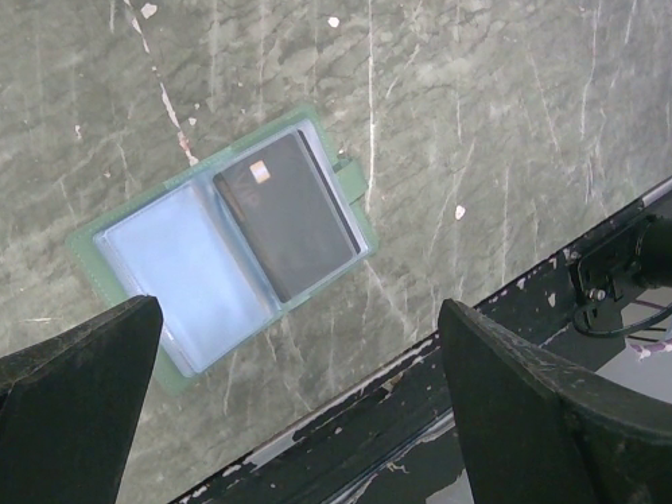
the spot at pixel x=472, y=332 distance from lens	0.12 m
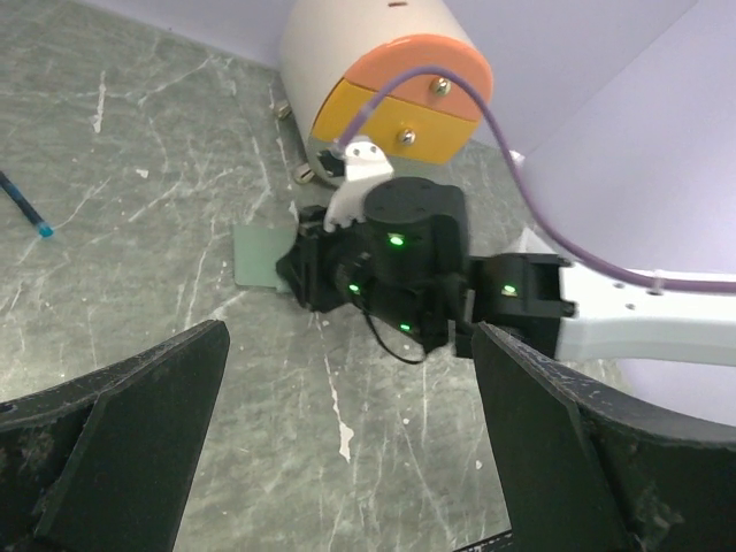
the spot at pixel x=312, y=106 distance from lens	0.52 m
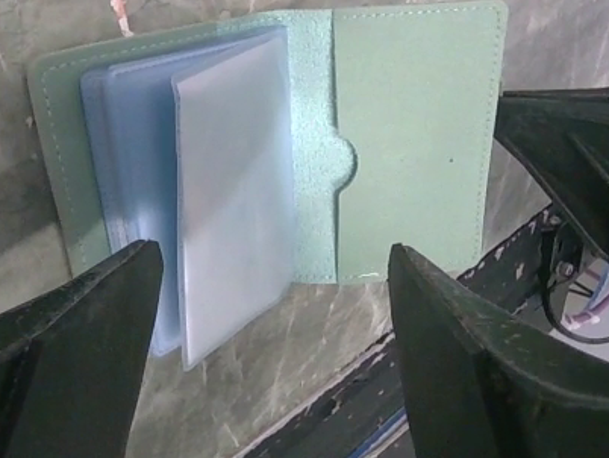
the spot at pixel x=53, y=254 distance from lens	0.17 m
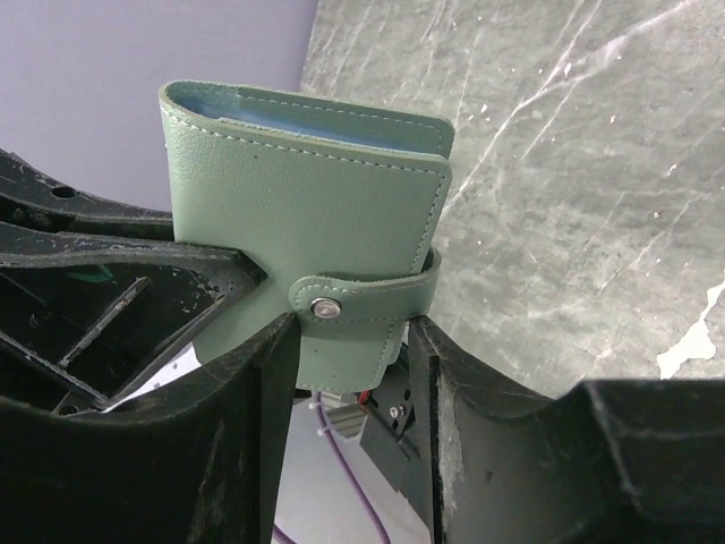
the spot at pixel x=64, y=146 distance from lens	0.48 m
